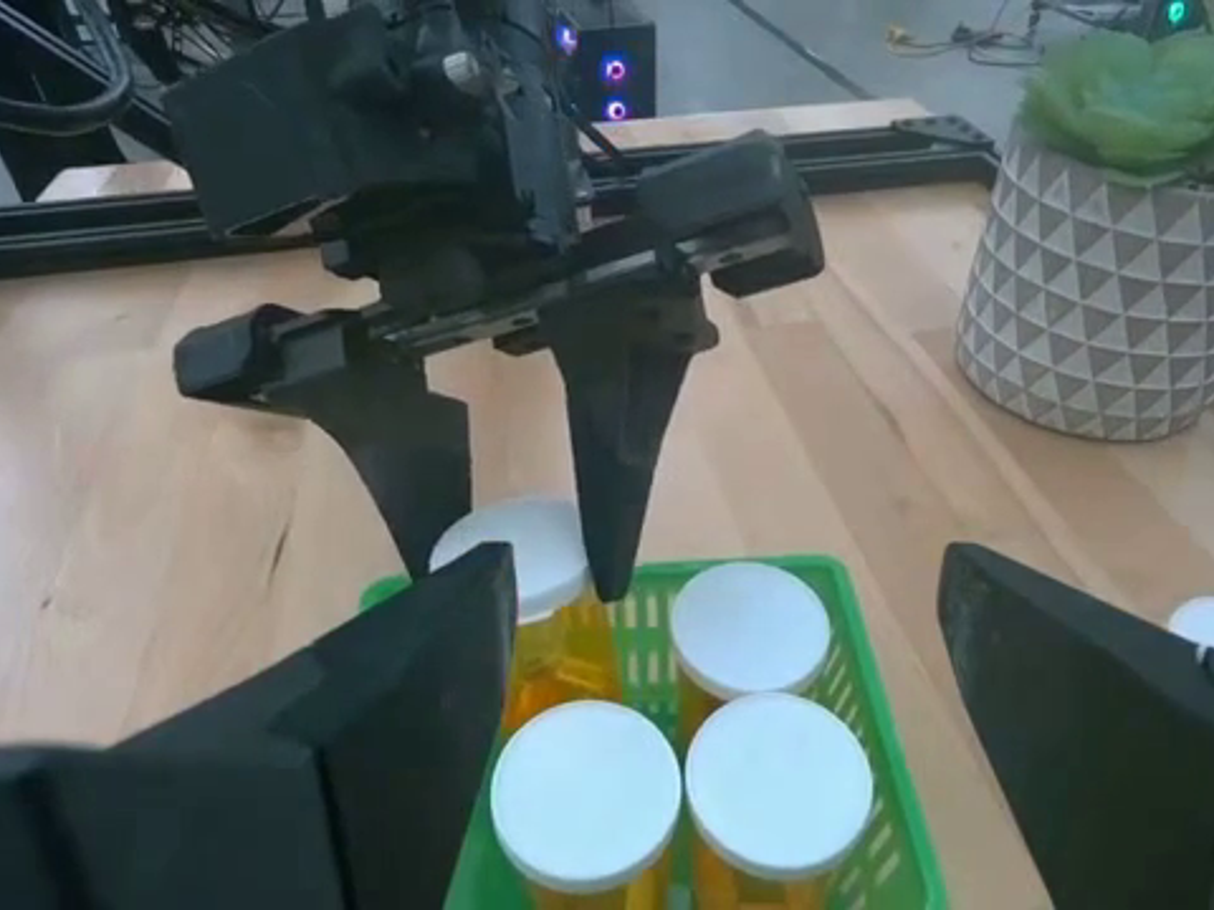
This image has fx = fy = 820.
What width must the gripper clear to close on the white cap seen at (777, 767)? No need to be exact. about 0.04 m
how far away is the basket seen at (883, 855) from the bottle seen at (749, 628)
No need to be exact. about 0.07 m
